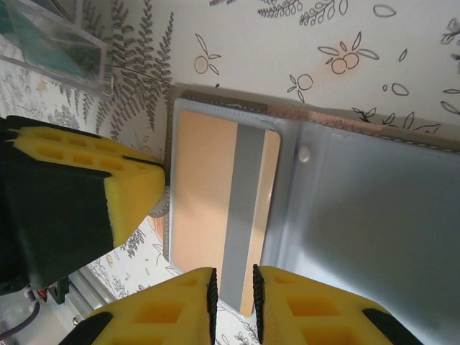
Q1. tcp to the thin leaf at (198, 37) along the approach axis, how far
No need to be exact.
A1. Roughly 7 cm ahead of the tips.

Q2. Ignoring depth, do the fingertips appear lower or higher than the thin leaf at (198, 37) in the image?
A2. The fingertips are lower in the image.

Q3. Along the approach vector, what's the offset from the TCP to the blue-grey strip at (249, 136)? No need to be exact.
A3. 4 cm from the fingertips.

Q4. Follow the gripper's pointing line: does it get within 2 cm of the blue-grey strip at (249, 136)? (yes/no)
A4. No

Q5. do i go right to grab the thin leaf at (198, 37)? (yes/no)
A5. No

